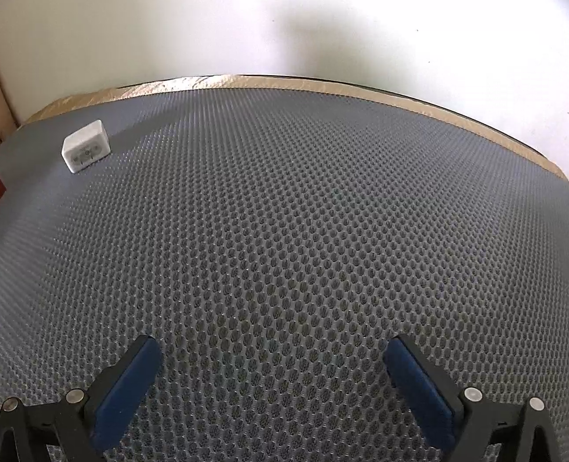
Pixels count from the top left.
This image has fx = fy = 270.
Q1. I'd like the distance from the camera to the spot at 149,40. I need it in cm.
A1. 38.0 centimetres

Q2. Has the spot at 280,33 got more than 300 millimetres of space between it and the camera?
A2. yes

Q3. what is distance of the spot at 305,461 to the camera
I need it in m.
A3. 0.080 metres

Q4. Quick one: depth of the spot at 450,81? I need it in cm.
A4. 36.0 centimetres

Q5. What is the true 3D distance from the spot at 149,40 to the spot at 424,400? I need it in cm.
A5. 61.3 centimetres

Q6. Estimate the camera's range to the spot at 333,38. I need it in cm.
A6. 36.5 centimetres

